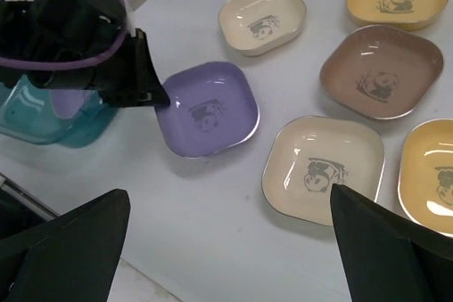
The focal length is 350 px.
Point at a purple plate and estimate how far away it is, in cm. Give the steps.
Position in the image: (213, 113)
Endpoints: (159, 124), (251, 94)
Apparent size = √((251 − 159)² + (124 − 94)²) = 97 px
Real size ≈ 14.7 cm
Depth = focal length × real size / apparent size = 350 × 14.7 / 97 = 53.0 cm
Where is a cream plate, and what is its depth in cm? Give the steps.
Position in the image: (317, 153)
Endpoints: (270, 155), (379, 184)
Apparent size = √((379 − 270)² + (184 − 155)²) = 113 px
Real size ≈ 14.4 cm
Depth = focal length × real size / apparent size = 350 × 14.4 / 113 = 44.6 cm
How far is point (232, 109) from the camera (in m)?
0.541
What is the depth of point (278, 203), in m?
0.467
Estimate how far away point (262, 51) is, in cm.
59.4
